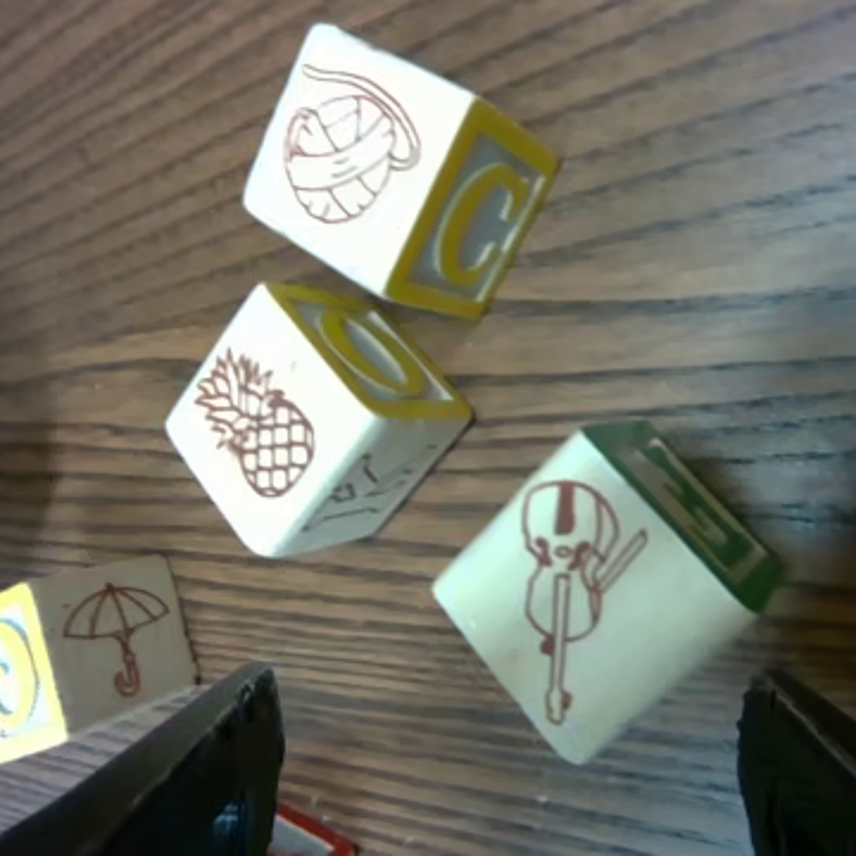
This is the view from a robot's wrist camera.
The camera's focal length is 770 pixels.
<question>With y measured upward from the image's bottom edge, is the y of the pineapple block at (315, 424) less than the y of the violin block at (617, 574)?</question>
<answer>no</answer>
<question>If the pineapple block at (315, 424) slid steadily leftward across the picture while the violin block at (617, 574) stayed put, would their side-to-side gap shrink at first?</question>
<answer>no</answer>
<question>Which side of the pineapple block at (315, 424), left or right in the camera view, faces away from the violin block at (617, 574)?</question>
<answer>left</answer>
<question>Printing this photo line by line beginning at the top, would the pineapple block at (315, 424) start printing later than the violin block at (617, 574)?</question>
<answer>no</answer>
